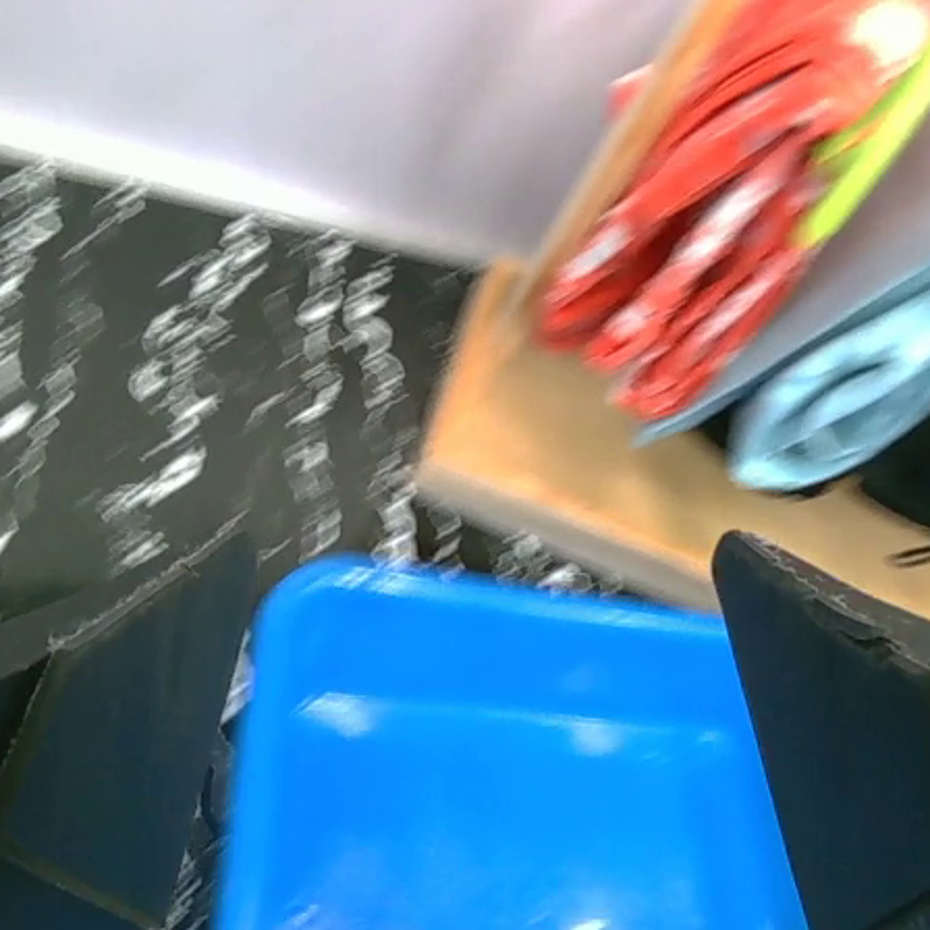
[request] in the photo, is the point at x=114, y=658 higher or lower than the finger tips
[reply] Lower.
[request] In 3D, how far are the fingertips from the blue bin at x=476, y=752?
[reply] Approximately 39.9 centimeters.
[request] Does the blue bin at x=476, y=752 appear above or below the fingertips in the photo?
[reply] Below.
